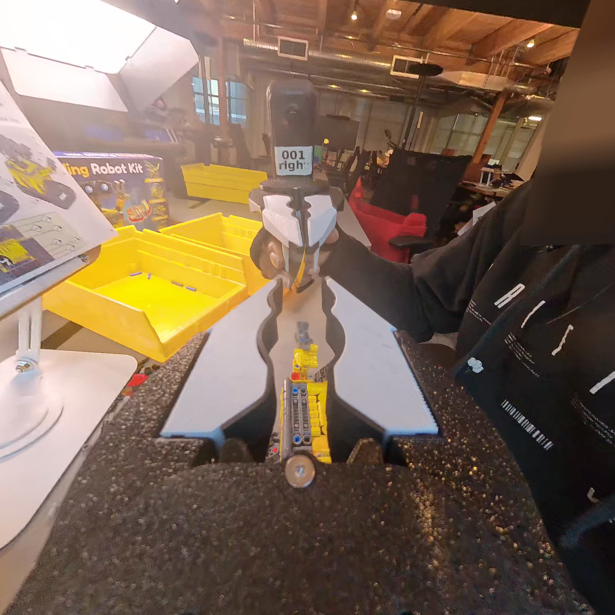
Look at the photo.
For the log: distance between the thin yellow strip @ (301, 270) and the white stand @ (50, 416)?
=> 33 centimetres
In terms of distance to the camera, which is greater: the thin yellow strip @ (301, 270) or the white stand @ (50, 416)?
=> the white stand
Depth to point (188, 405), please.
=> 7 centimetres
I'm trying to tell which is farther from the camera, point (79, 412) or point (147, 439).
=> point (79, 412)
